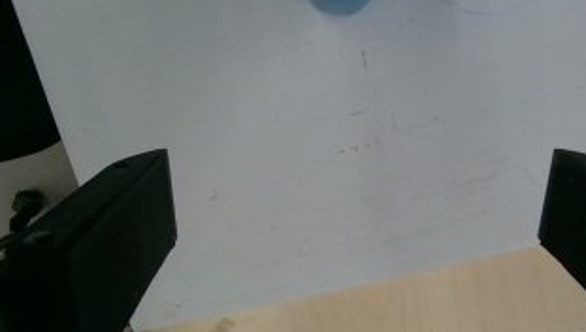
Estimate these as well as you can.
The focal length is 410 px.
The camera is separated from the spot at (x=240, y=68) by 12 inches.
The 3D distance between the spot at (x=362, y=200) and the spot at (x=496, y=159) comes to 4 inches.
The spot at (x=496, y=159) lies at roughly 12 inches from the camera.
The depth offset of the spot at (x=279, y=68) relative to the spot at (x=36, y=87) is -5 inches.
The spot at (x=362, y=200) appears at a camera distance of 13 inches.
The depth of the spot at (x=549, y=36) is 11 inches.
